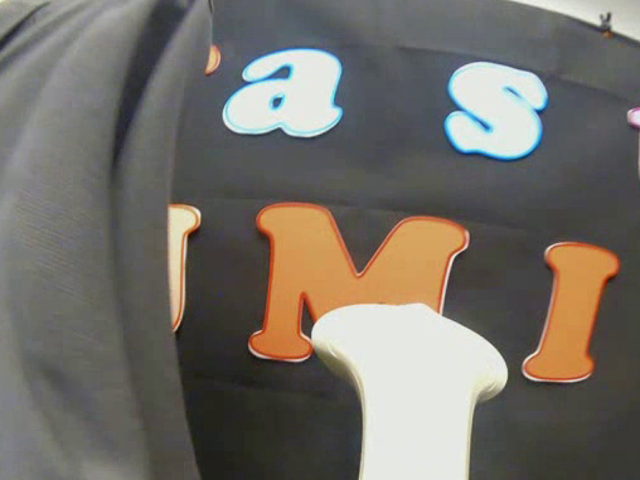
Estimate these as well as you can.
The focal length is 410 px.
range to the garment steamer near [405, 471] = 101 millimeters.
the point at [300, 345] camera depth = 787 millimeters.
lens-to-point at [471, 224] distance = 766 millimeters.
distance camera to the point at [308, 391] = 779 millimeters.
the point at [295, 421] to the garment steamer near [405, 471] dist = 763 millimeters.
viewer distance to the point at [295, 421] = 776 millimeters.
camera depth of the point at [495, 66] = 803 millimeters.
